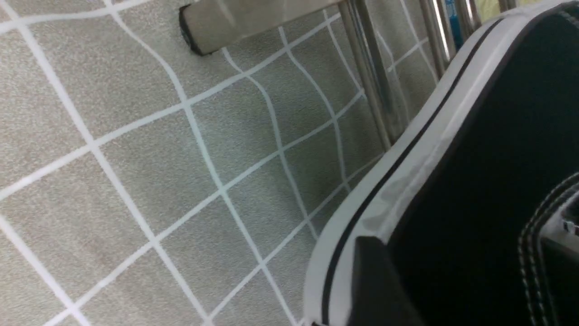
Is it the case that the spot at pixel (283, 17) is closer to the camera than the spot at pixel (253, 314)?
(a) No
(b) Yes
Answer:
(b)
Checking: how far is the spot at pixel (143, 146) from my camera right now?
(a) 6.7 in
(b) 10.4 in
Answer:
(a)
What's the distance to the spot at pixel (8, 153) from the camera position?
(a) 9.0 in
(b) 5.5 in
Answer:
(b)
